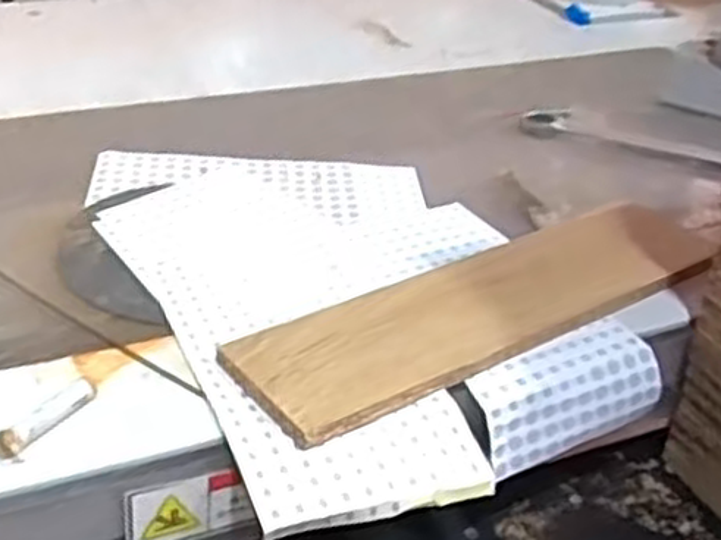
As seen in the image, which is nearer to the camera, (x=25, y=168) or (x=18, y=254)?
(x=18, y=254)

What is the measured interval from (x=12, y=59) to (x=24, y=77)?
3.7cm

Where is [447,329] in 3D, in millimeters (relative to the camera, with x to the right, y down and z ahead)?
(53, 36, 612)

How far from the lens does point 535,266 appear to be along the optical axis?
70.4 cm

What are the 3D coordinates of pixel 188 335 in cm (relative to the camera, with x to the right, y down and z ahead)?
(-10.5, 4.0, 60.8)

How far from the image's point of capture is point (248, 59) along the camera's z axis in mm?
973

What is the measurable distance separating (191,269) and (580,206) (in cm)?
32.1

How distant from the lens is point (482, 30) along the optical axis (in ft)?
3.635

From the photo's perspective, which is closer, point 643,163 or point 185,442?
point 185,442

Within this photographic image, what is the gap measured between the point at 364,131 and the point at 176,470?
43.8 cm

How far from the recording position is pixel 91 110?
0.875 metres

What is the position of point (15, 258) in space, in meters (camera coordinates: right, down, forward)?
(-0.229, -0.007, 0.661)

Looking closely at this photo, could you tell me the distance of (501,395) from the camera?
0.598 metres

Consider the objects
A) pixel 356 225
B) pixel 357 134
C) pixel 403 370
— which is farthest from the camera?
pixel 357 134

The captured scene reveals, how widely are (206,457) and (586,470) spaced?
0.292 m

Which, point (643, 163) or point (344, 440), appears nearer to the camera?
point (344, 440)

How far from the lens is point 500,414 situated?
0.593 meters

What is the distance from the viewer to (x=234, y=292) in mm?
647

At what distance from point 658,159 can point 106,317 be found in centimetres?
50.7

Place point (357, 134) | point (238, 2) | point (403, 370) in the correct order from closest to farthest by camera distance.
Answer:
point (403, 370) < point (357, 134) < point (238, 2)

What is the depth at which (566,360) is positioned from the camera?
626 mm

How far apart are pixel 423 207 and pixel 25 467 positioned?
0.376 m

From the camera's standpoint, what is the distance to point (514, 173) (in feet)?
2.703
